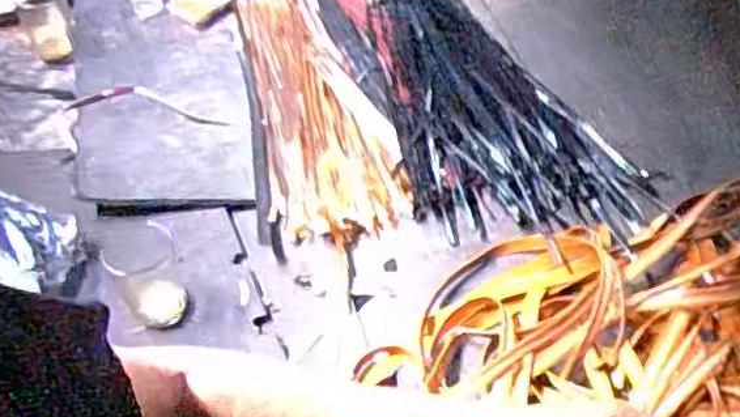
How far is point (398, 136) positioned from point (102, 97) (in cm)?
41.8

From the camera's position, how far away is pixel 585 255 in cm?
76.9

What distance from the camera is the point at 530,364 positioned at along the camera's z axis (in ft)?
2.303

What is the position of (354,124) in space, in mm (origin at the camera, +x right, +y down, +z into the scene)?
(-18, -109, 1012)

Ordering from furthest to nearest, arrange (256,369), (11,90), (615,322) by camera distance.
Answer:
(11,90)
(615,322)
(256,369)

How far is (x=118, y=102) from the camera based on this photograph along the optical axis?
1068 millimetres

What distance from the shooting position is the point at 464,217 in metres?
0.857

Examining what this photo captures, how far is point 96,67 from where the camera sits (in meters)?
1.154

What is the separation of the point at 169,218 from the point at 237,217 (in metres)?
0.076

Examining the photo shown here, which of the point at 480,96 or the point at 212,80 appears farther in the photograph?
the point at 212,80

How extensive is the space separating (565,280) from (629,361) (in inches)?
4.41

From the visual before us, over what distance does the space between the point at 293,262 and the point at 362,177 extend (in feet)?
0.474

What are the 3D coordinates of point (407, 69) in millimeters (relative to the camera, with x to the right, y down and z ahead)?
(53, -192, 1075)

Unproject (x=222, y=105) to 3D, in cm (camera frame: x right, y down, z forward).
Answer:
(-20.0, -14.1, 108.0)

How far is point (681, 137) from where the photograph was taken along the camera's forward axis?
3.225 feet

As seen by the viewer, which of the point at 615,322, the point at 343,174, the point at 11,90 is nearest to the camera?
the point at 615,322

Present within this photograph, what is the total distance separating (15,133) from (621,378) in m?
0.814

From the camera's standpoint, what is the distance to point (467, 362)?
0.738 m

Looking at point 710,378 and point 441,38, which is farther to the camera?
point 441,38

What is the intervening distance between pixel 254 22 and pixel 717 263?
801 millimetres

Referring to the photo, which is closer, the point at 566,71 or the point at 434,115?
the point at 434,115

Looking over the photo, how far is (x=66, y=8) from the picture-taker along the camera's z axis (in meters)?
1.144

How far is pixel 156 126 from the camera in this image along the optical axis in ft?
3.367
